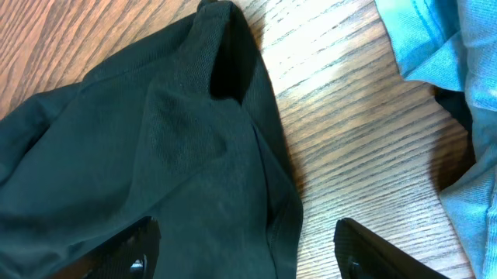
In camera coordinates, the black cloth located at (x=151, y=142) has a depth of 17 cm.
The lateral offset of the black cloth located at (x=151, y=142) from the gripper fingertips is 6 cm left.
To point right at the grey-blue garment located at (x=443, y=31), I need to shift 9 cm right and 7 cm up.
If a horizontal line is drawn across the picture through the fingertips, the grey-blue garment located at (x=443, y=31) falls above it.
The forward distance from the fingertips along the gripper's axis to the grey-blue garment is 5 cm.
